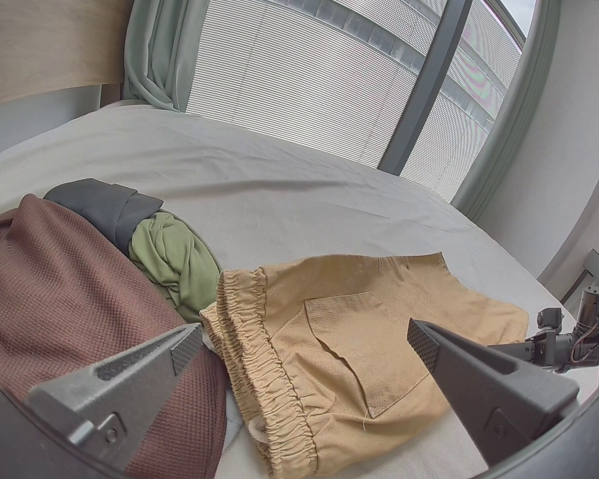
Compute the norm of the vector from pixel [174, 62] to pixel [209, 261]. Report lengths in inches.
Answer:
39.3
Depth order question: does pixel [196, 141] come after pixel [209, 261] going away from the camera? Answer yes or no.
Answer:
Yes
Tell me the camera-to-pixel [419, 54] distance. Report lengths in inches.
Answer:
39.0
